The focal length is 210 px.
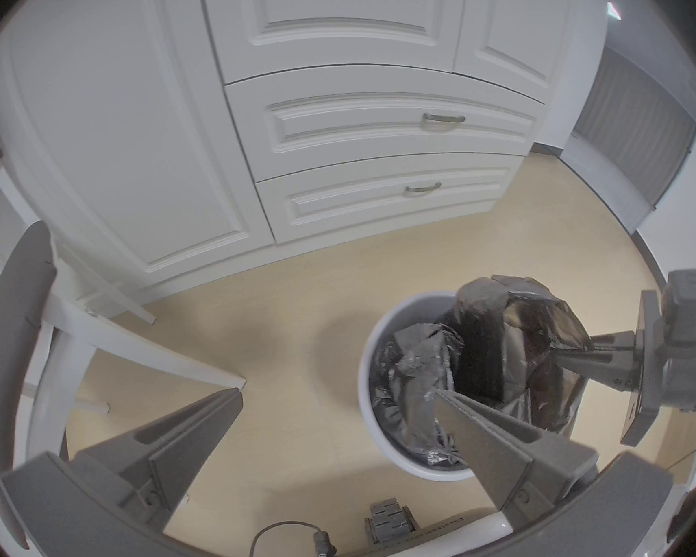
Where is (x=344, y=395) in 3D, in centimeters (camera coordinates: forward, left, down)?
(40.9, 0.5, 24.9)

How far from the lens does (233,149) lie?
29.7 centimetres

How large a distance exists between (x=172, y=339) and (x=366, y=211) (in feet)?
2.07

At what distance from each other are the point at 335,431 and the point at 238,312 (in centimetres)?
37.1

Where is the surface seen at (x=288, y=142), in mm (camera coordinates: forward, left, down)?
(325, 102, -240)

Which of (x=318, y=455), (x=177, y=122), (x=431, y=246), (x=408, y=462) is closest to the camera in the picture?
(x=408, y=462)

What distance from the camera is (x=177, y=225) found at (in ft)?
1.18

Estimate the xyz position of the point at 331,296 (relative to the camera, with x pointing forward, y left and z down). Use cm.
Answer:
(53.6, 4.2, 4.5)

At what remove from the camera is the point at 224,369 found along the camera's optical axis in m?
0.42

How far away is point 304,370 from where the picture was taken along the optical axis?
0.44 m

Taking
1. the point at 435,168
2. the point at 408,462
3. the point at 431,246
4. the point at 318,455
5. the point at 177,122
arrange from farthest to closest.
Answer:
the point at 431,246 → the point at 435,168 → the point at 318,455 → the point at 177,122 → the point at 408,462

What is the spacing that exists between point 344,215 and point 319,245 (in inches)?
4.92

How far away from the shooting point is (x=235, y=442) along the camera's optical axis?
33.7 centimetres

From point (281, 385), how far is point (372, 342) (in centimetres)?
29.8

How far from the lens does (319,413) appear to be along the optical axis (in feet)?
1.27

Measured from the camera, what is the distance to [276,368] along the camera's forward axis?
43.4 cm

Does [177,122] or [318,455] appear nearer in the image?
[177,122]

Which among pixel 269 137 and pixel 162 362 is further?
pixel 269 137

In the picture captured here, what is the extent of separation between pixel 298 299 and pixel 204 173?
1.157ft

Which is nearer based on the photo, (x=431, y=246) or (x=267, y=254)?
(x=267, y=254)

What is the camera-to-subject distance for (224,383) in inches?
13.32

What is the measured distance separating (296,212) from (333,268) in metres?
0.19

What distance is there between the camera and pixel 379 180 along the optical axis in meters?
0.47
